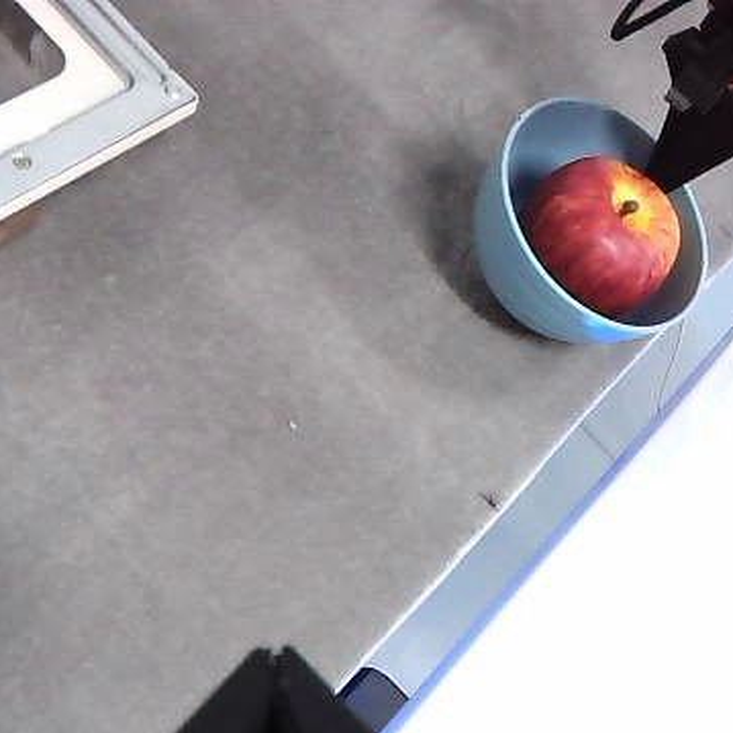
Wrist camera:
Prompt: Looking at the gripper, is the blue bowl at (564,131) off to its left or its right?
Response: right

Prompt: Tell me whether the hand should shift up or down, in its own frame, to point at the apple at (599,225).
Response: up

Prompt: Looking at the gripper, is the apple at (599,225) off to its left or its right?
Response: right

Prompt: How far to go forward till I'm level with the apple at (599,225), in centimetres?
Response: 32.3 cm

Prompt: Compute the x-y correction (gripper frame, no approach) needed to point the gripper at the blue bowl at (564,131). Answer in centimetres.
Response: right 14.6 cm, up 7.8 cm

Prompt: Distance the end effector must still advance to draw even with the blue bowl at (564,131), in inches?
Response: 15.1 in

